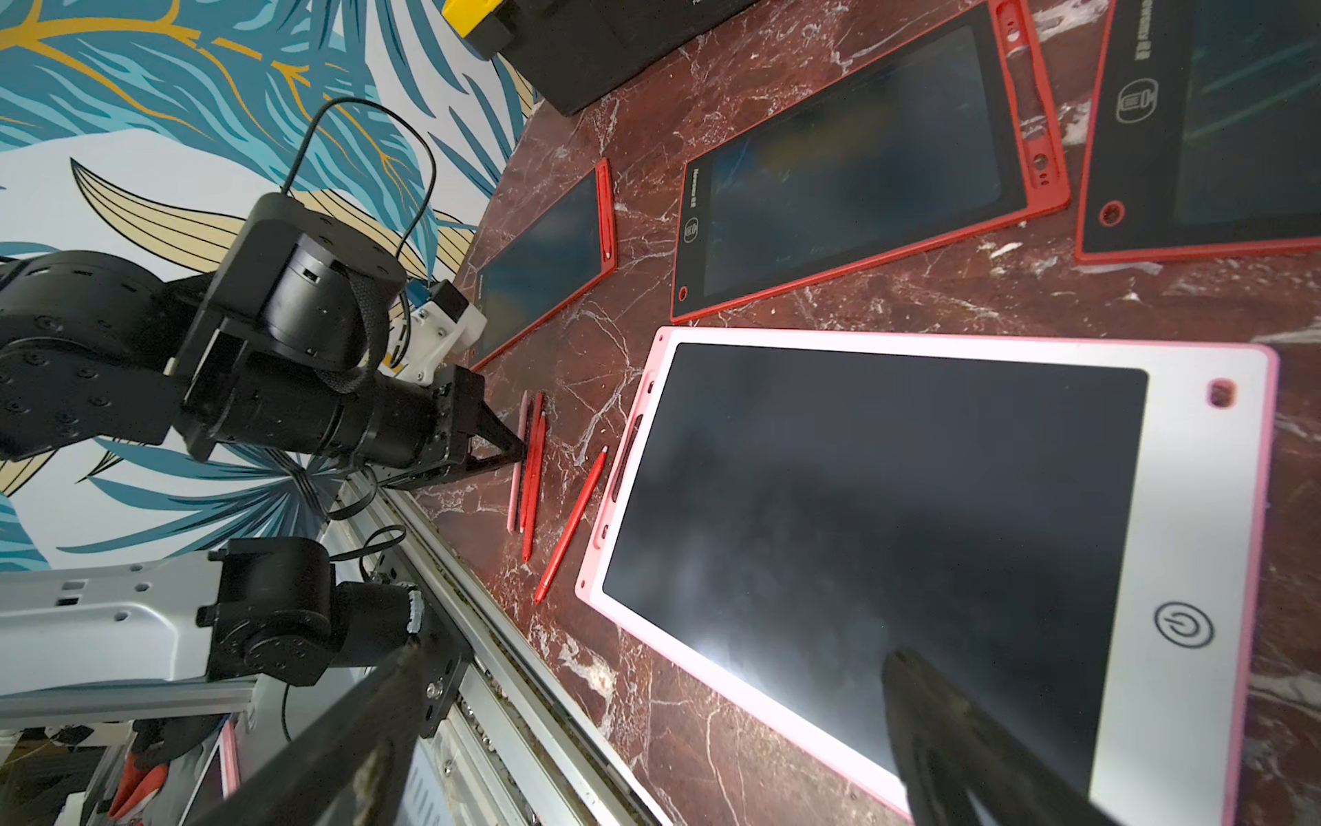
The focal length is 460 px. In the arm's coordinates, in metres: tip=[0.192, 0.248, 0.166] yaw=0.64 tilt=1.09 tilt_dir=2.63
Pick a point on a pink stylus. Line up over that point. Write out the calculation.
Pink stylus: pixel (514, 510)
Going straight down, the gripper lands at: (861, 671)
Error right in the image: about -0.262 m
Error up in the image: about 0.109 m
Image right, in the arm's axes = (cos(yaw), sin(yaw)) = (cos(0.64), sin(0.64)) = (0.802, 0.597)
Image up, in the arm's axes = (-sin(yaw), cos(yaw)) = (-0.597, 0.802)
Move = error right * image right + error up * image up = -0.262 * (0.802, 0.597) + 0.109 * (-0.597, 0.802) = (-0.275, -0.069) m
Target = tip + move = (0.192, 0.248) + (-0.275, -0.069) = (-0.083, 0.179) m
Distance to move = sqrt((-0.275)^2 + (-0.069)^2) = 0.284 m
Lined up already (within 0.02 m)? 0.284 >= 0.02, so no
